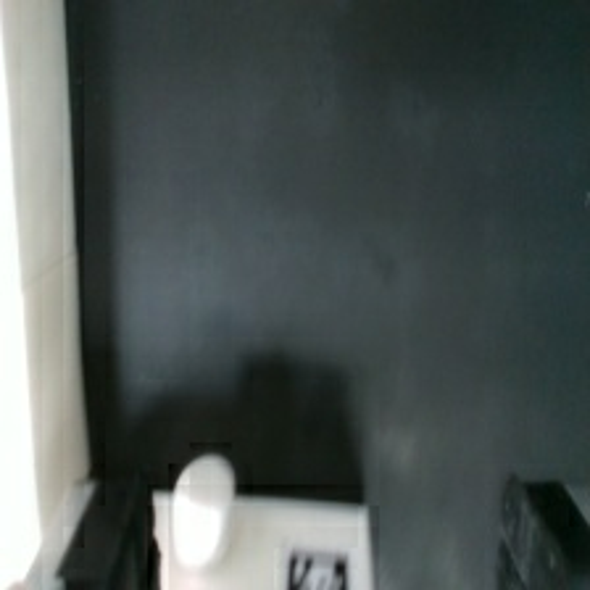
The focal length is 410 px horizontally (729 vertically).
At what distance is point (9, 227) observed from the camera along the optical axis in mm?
128

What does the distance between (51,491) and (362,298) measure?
0.116m

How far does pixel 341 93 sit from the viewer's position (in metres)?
0.140

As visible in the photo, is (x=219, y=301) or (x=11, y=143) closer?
(x=11, y=143)

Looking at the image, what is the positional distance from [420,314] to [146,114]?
10.5cm

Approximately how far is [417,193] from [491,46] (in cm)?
3.4

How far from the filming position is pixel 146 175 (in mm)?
149

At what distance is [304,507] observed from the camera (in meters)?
0.161

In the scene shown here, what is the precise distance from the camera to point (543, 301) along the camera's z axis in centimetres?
14.6

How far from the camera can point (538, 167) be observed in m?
0.140

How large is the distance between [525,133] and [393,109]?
0.043 m

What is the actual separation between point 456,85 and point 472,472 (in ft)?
0.265

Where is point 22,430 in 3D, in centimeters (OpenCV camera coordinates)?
(-9.0, 2.6, 13.6)

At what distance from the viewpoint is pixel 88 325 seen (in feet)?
0.523

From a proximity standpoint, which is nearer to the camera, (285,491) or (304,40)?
(304,40)

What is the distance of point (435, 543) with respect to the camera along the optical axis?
0.164 meters

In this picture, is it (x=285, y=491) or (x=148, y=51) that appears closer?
(x=148, y=51)

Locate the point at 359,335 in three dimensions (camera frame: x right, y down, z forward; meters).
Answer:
(0.022, 0.009, 0.153)

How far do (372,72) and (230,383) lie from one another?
0.269 feet

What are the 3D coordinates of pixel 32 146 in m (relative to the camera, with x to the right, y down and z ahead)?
(-0.086, -0.026, 0.134)

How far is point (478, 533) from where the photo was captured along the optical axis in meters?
0.162
